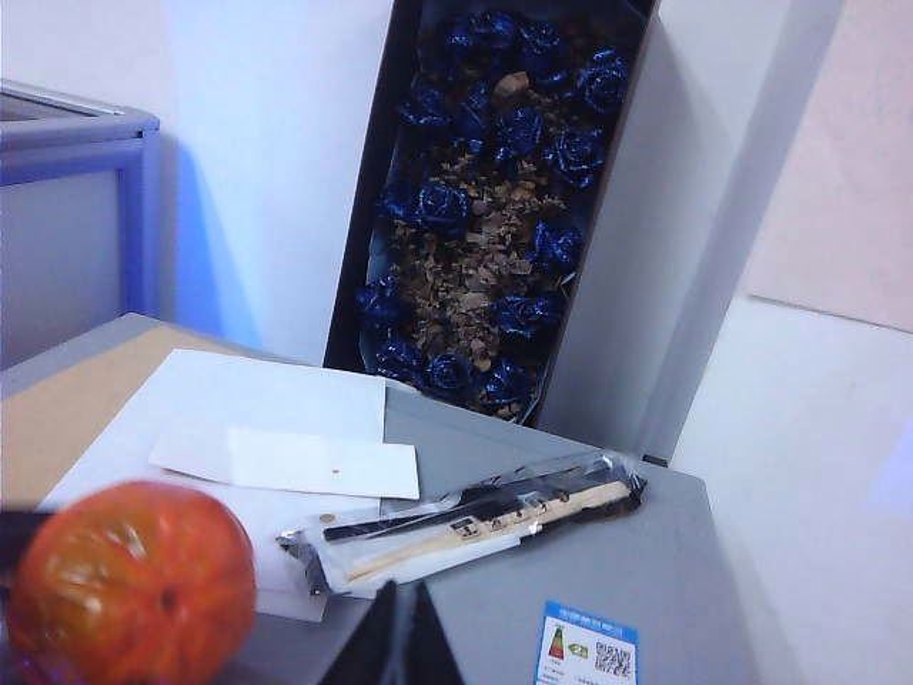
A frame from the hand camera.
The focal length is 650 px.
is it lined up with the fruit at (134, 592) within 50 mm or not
Nope.
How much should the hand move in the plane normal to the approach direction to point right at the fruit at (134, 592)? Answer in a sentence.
To line the gripper up with the fruit at (134, 592) in its own frame, it should move 91 mm to the left and 85 mm down.
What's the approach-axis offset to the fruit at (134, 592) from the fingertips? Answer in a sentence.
Along the tool axis, the fruit at (134, 592) sits beyond the tool tip by 63 mm.
